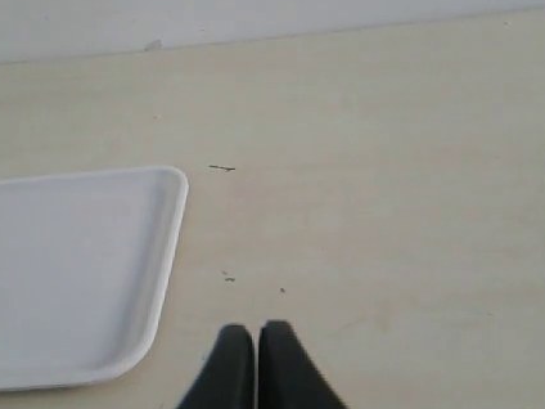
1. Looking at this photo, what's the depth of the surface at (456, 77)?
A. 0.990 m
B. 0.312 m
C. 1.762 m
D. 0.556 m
D
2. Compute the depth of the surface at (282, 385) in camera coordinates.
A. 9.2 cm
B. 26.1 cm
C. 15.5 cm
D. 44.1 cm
A
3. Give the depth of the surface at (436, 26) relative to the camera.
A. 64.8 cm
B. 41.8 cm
A
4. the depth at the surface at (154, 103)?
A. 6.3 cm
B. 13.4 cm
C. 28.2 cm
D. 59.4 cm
D
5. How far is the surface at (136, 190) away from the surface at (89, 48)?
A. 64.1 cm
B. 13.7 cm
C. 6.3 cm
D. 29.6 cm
D
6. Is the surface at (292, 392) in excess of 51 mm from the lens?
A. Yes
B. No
A
